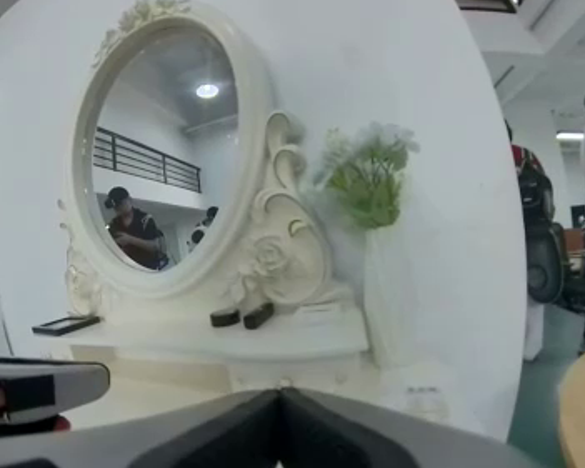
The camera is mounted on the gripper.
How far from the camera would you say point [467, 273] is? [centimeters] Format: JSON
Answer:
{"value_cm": 36}
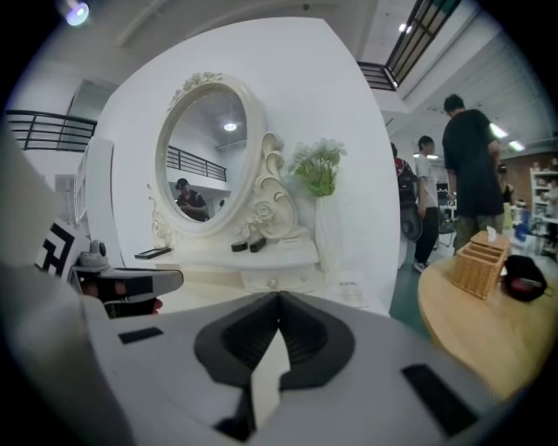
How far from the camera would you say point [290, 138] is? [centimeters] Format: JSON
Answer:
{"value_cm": 36}
